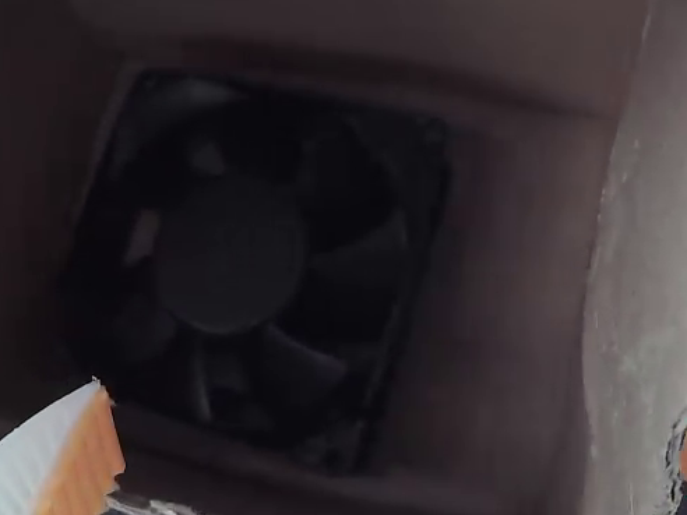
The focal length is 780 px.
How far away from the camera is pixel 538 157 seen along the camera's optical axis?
0.714 feet

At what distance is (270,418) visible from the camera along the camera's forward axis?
200 millimetres

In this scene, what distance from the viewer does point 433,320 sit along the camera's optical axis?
212 mm

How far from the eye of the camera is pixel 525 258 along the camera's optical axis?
0.212 m

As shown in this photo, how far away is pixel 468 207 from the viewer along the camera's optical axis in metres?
0.218

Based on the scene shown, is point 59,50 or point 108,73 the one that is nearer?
point 59,50

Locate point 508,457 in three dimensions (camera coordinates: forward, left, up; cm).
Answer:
(19.9, -4.4, -5.4)

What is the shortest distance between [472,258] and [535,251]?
1.8cm

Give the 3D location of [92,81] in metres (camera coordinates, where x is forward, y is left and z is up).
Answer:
(0.232, 0.083, 0.058)

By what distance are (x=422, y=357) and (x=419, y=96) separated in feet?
0.252

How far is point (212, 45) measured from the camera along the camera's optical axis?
0.225m

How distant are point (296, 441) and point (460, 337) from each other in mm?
53

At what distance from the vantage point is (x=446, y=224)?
8.57 inches

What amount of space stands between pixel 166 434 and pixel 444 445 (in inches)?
3.10

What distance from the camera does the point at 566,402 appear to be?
0.199m

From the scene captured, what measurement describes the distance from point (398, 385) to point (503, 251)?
0.048 m

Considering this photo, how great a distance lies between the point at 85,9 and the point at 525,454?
18.5 centimetres

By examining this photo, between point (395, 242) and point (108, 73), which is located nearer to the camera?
point (395, 242)

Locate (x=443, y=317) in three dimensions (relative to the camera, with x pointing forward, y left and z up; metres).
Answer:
(0.212, -0.028, -0.017)

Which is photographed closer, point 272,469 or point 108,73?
point 272,469

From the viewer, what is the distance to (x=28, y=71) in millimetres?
205
